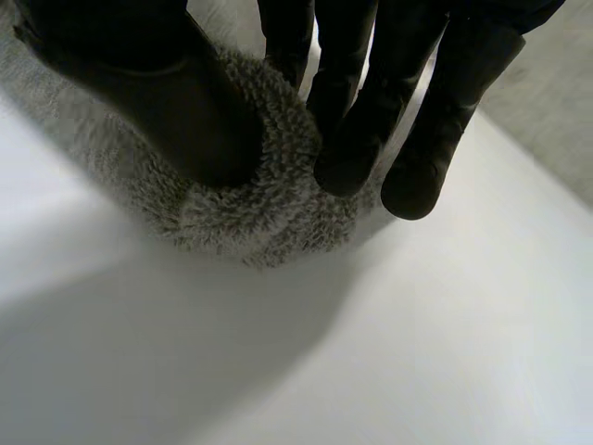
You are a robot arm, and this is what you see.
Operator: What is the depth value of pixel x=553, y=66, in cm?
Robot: 54.5 cm.
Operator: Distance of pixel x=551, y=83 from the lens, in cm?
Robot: 55.2 cm.
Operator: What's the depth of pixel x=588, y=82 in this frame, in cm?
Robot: 52.5 cm.
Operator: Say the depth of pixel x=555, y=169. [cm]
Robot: 57.6 cm.
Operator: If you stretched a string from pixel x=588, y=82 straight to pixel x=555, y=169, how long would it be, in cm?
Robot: 12.9 cm.
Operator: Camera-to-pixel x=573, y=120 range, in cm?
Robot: 54.7 cm.
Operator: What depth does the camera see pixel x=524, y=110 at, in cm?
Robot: 58.1 cm.
